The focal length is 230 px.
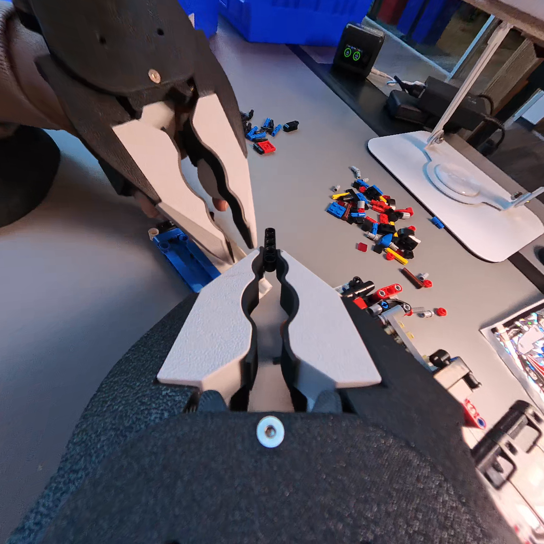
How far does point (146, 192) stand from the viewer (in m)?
0.128

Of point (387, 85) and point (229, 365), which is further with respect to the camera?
point (387, 85)

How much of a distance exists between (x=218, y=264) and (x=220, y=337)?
11.7 centimetres

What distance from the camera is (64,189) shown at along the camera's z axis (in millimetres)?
195

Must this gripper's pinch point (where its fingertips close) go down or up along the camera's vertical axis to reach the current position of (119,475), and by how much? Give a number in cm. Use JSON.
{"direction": "down", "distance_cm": 5.3}

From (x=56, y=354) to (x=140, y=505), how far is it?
5.68 inches

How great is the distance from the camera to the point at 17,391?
12.5 cm

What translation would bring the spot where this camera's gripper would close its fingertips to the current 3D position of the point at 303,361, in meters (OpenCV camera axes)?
(0.009, 0.041, -0.084)

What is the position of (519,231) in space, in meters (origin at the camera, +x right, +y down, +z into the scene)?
(0.312, -0.051, 0.288)

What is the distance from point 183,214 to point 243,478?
0.131 metres

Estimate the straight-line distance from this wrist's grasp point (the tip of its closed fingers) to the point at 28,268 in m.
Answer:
0.169

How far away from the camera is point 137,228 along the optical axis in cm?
19.1

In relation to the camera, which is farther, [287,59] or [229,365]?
[287,59]

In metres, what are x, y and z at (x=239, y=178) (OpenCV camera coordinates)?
(-0.022, -0.064, 0.157)

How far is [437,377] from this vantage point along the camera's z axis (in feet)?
0.398

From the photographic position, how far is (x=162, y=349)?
2.83 inches

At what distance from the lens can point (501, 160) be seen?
78.25 inches

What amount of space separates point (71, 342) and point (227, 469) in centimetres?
15.1

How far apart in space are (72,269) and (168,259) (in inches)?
2.57

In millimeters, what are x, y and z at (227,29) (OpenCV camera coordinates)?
(-85, -466, 440)

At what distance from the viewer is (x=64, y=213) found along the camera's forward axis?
18.4cm

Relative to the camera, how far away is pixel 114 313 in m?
0.155

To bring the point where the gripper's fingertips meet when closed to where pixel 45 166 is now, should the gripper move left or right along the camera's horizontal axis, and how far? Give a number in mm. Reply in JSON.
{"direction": "left", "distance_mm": 191}

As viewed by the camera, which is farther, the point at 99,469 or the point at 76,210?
the point at 76,210

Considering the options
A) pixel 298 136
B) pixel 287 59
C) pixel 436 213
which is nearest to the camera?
pixel 436 213

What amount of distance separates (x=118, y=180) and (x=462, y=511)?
0.591 feet

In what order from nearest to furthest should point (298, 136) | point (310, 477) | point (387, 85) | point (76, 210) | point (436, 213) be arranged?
1. point (310, 477)
2. point (76, 210)
3. point (436, 213)
4. point (298, 136)
5. point (387, 85)
